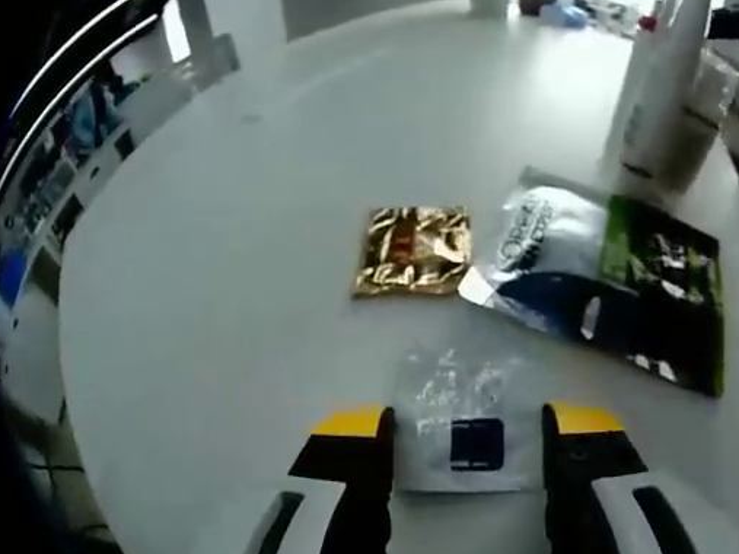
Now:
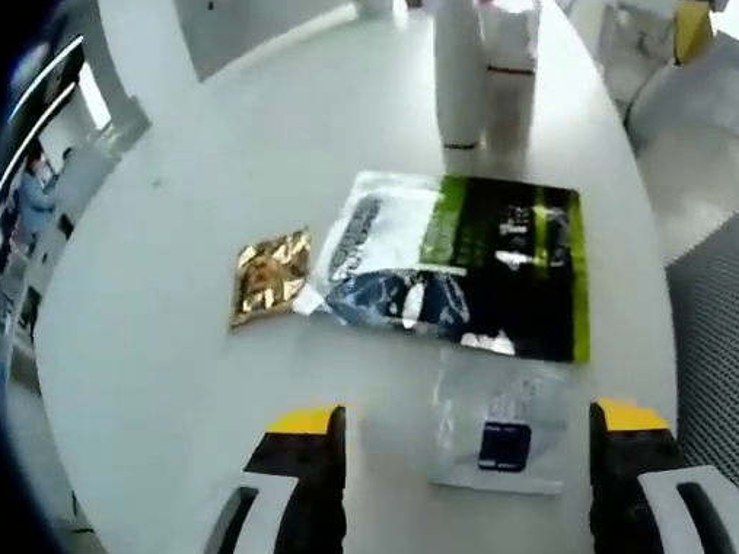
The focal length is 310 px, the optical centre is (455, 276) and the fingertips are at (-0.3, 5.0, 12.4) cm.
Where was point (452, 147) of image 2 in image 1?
[634, 171]
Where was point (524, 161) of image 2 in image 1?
[681, 200]
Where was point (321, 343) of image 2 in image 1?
[477, 335]
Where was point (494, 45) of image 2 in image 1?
[697, 93]
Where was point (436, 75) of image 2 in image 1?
[626, 100]
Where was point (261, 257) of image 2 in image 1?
[402, 225]
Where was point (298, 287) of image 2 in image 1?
[457, 270]
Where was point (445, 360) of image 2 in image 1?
[609, 376]
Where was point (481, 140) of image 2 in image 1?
[659, 172]
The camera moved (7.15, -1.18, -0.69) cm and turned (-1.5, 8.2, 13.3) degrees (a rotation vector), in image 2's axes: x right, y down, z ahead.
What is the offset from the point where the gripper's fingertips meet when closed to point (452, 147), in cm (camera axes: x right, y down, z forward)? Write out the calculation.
Same point in image 1: (634, 171)
Lens distortion: too large to triangulate
Estimated depth ≈ 18.2 cm
Right of the camera ≈ -0.2 cm
Down from the camera ≈ -8.0 cm
Offset = (right, down, depth) − fingertips = (-0.2, -8.0, 18.2) − (-0.3, 5.0, 12.4) = (0.1, -13.0, 5.8) cm
Between the fingers? no
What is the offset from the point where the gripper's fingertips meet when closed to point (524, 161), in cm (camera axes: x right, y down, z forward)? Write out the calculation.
Same point in image 1: (681, 200)
Lens distortion: too large to triangulate
Estimated depth ≈ 22.1 cm
Right of the camera ≈ 5.2 cm
Down from the camera ≈ -8.8 cm
Offset = (right, down, depth) − fingertips = (5.2, -8.8, 22.1) − (-0.3, 5.0, 12.4) = (5.5, -13.8, 9.7) cm
Between the fingers? no
